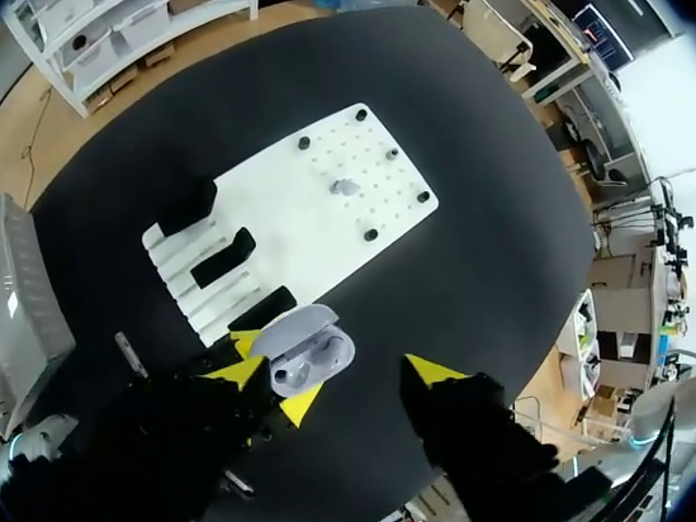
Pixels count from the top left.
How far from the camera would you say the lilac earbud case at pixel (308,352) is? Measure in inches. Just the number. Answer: 5.2
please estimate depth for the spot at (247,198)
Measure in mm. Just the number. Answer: 246
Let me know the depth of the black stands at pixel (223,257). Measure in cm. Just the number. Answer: 21.8
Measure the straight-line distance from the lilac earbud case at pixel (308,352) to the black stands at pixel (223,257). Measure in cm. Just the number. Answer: 13.4
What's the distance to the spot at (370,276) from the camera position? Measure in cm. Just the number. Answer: 27.6
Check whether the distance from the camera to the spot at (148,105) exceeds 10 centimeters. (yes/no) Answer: yes
